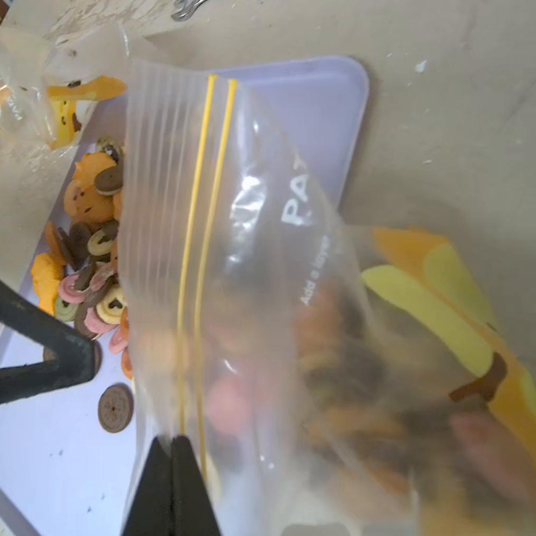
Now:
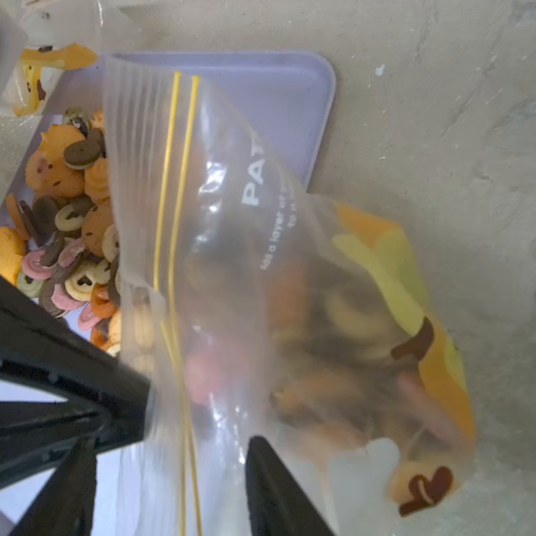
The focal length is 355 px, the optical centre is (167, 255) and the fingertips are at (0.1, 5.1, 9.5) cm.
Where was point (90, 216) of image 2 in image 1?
[118, 240]
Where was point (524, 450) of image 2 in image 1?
out of view
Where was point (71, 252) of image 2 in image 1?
[102, 276]
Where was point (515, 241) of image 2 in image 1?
out of view
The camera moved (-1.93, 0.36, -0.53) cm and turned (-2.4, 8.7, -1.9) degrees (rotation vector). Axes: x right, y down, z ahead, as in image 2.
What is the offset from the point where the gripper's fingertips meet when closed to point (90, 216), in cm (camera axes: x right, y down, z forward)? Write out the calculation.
Match in image 1: (118, 240)
Lens distortion: small
With the camera's turn undone = (118, 240) rotated by (2.4, -8.7, 1.9) degrees = (62, 222)
Parallax in x = 62 - 90 = -28 px
Pixels from centre = 62 - 167 = -105 px
Depth = (focal length * move right - pixels from centre * move ahead) / parallax = (355 * (-1.93) - (-105) * (-0.53)) / (-28) = (-685.15 - 55.65) / (-28) = -740.8 / (-28) = 26.5 cm
Right of the camera = (x - centre x) * depth / focal length = (90 - 167) * 26.5 / 355 = -5.7 cm
Down from the camera = (y - centre y) * depth / focal length = (216 - 255) * 26.5 / 355 = -2.9 cm
Offset = (right, down, depth) - fingertips = (-5.7, -2.9, 26.5) - (0.1, 5.1, 9.5) = (-5.8, -8.0, 17.0) cm
Would closing now pinch that exact spot? no
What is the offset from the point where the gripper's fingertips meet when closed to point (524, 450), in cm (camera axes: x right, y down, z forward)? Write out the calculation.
Match in image 1: out of view, so can't triangulate
Estimated depth ~ 16.9 cm
Right of the camera ~ 17.1 cm
Down from the camera ~ 8.7 cm
Offset = (right, down, depth) - fingertips = (17.1, 8.7, 16.9) - (0.1, 5.1, 9.5) = (17.0, 3.6, 7.4) cm
Would closing now pinch that exact spot? no
